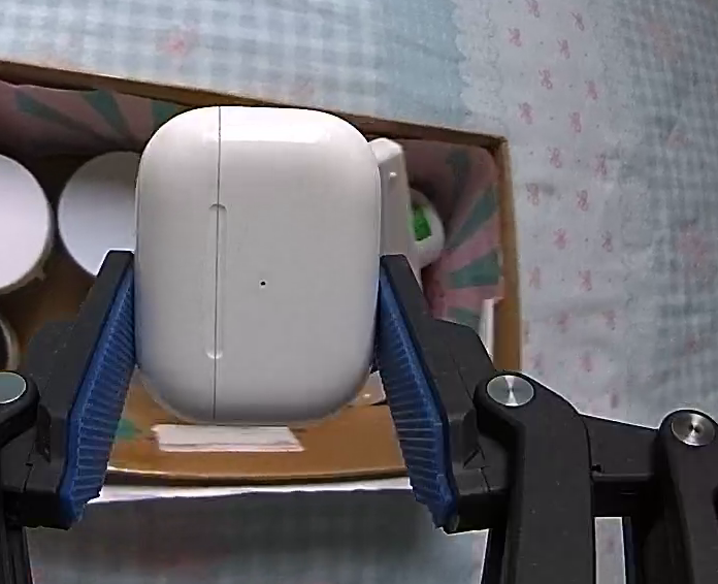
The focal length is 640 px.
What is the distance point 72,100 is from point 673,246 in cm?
48.2

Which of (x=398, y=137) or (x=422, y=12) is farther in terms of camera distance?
(x=422, y=12)

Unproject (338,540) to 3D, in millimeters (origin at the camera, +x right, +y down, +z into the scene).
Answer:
(-7, 158, 380)

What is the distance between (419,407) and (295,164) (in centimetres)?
4.5

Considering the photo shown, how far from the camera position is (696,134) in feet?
1.762

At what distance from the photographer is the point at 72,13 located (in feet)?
1.111

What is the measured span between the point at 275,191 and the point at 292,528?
0.313m

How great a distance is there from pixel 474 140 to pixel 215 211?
0.249m

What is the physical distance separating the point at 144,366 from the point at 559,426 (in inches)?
2.71

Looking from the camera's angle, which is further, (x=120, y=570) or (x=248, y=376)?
(x=120, y=570)

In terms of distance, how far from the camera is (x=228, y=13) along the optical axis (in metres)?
0.378

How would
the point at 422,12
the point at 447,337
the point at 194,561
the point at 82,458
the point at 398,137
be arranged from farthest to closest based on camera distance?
the point at 422,12, the point at 194,561, the point at 398,137, the point at 447,337, the point at 82,458

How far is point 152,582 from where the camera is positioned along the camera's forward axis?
336mm

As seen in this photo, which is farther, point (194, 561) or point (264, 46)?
point (264, 46)

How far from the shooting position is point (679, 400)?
502 mm

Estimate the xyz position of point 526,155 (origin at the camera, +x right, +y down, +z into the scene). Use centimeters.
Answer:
(12.7, -9.6, 45.9)

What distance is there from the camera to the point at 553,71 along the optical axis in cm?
47.4

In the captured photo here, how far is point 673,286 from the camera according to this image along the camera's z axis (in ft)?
1.670

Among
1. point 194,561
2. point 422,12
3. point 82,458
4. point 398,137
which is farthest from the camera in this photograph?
point 422,12

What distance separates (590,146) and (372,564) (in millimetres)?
349

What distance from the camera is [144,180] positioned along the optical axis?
0.340 feet

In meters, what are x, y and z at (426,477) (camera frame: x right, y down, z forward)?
(0.010, 0.026, 0.087)

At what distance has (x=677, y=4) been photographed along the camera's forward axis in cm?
54.7
